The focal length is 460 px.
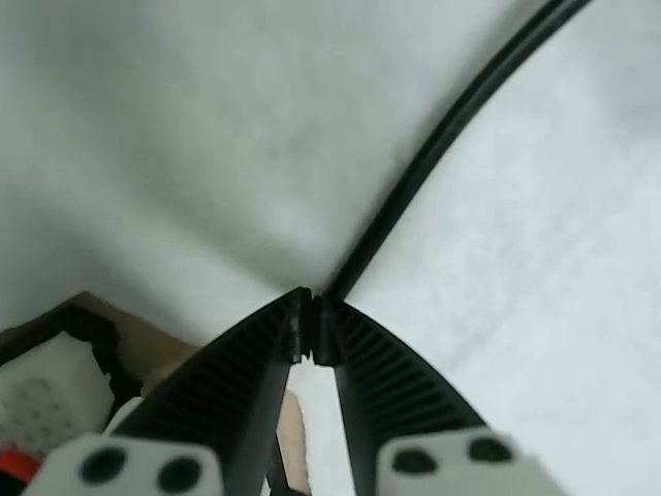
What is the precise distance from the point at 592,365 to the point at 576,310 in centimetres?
2.1

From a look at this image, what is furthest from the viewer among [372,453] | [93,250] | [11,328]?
[11,328]

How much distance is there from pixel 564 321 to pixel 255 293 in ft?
0.271

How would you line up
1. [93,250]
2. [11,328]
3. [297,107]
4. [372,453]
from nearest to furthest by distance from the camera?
[372,453] → [297,107] → [93,250] → [11,328]

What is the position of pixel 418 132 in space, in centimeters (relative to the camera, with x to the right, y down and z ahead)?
(1.6, -2.5, 9.9)

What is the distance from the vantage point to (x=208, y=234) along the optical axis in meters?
0.122

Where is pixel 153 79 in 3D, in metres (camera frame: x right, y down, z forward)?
(-0.041, -0.037, 0.101)

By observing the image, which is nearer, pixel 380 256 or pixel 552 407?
pixel 380 256

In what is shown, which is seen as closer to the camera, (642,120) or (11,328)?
(642,120)

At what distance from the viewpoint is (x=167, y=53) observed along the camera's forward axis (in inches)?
3.85

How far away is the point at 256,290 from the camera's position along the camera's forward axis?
13.0cm

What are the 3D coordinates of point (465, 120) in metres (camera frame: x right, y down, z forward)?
(0.025, -0.026, 0.095)

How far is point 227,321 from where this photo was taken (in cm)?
13.8

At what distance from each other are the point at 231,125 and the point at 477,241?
63 millimetres

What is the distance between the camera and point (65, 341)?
0.147 metres

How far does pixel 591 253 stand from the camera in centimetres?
10.9

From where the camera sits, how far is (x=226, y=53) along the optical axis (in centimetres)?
9.6

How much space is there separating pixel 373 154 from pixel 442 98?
19 mm

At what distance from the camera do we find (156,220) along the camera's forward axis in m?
0.122

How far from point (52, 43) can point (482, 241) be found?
4.15 inches

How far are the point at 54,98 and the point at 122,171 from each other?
2.1 cm

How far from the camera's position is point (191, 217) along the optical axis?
120 millimetres

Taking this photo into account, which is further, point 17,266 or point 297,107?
point 17,266
